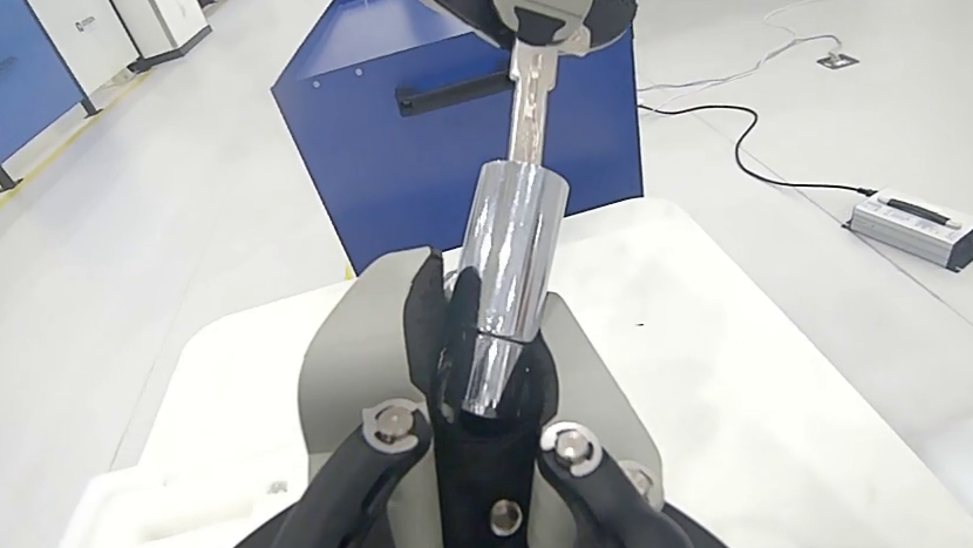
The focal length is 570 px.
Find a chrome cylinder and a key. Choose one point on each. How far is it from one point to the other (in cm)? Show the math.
Chrome cylinder: at (508, 275), depth: about 10.7 cm
Key: at (530, 107), depth: about 12.3 cm
Offset across the image: about 3.8 cm
Depth offset = 12.3 - 10.7 = 1.6 cm
Straight-line distance = sqrt(offset across the image^2 + depth offset^2) = sqrt(3.8^2 + 1.6^2) = 4.1 cm
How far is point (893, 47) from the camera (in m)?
2.220
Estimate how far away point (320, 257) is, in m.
1.936
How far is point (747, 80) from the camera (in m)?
2.299
